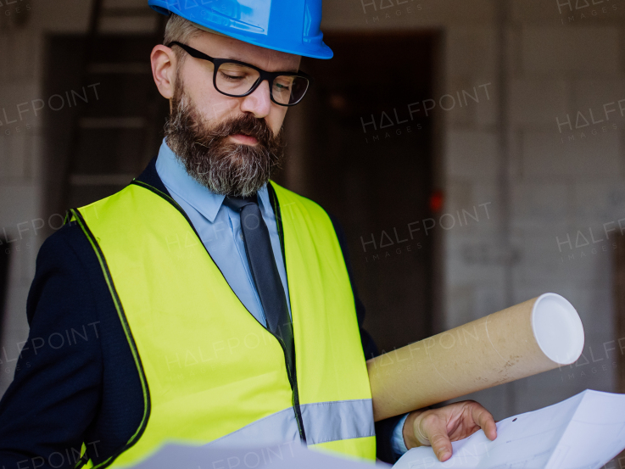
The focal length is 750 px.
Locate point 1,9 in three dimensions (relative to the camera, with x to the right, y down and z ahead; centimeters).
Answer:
(-158, -115, 385)

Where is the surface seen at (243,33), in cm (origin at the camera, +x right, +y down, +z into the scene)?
(-10, -30, 111)

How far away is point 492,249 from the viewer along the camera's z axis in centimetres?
365

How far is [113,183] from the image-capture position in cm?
339

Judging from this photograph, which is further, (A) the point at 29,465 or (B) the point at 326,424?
(B) the point at 326,424

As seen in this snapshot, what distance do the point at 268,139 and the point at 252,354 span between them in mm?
340

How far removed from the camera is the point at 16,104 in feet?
12.7

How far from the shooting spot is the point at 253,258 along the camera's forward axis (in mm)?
1164

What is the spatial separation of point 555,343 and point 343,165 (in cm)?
592

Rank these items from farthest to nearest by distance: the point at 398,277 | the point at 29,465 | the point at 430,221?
1. the point at 398,277
2. the point at 430,221
3. the point at 29,465

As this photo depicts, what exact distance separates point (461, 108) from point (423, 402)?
2744 mm

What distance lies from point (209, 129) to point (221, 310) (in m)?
0.28

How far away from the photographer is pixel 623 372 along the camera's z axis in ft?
11.2

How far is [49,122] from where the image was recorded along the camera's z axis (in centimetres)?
388

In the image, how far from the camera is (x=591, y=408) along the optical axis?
88 centimetres

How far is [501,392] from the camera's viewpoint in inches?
141

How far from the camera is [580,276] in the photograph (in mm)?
3598

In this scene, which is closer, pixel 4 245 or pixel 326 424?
pixel 326 424

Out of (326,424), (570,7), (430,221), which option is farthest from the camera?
(430,221)

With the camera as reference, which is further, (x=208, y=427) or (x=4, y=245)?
(x=4, y=245)

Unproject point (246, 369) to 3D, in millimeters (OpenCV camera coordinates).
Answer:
(-89, 183, 1041)

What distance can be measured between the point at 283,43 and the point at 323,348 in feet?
1.54

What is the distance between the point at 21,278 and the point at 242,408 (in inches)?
123
